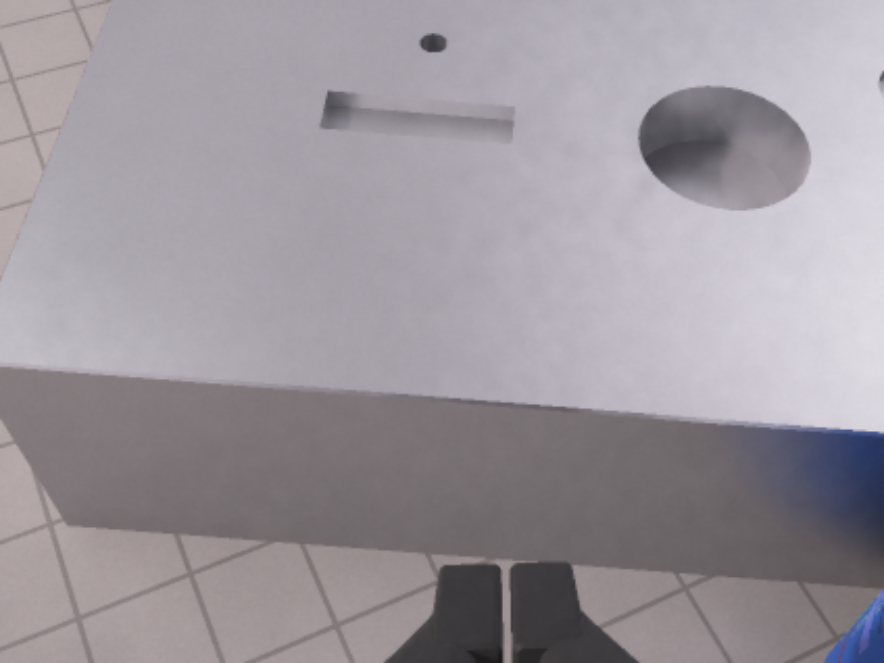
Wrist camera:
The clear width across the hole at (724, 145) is 0.03 m.
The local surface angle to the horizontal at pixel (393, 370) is 0°.
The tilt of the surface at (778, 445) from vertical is 0°.
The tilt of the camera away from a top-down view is 36°.
